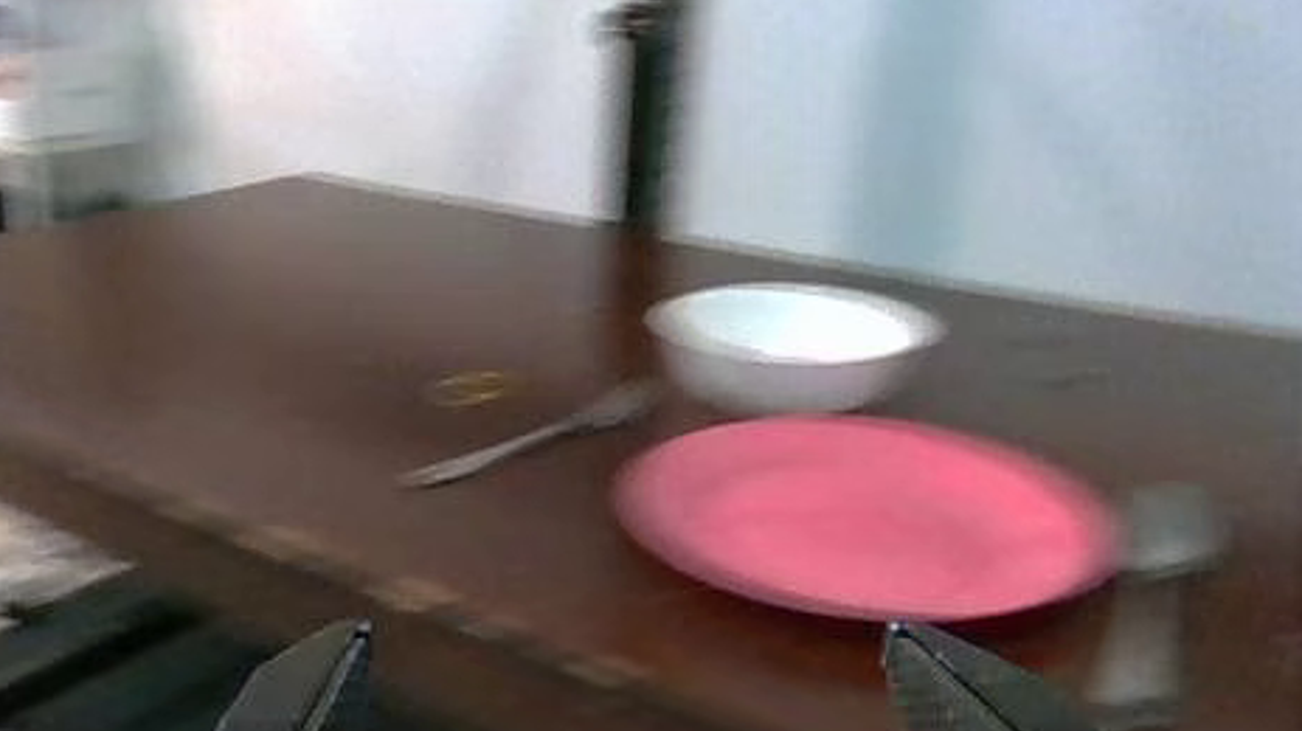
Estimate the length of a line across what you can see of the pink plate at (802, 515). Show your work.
Actual size ≈ 22.3 cm
Endpoints: (616, 509), (1110, 526)
Apparent size = √((1110 − 616)² + (526 − 509)²) = 494 px
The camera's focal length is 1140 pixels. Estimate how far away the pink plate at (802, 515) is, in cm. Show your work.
Distance = focal length × actual size ÷ apparent size = 1140 × 22.3 ÷ 494 = 51.5 cm
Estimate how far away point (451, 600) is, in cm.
45.2
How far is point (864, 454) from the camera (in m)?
0.577
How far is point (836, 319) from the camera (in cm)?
71.6
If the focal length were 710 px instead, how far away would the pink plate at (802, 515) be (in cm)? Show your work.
Distance = focal length × actual size ÷ apparent size = 710 × 22.3 ÷ 494 = 32.1 cm
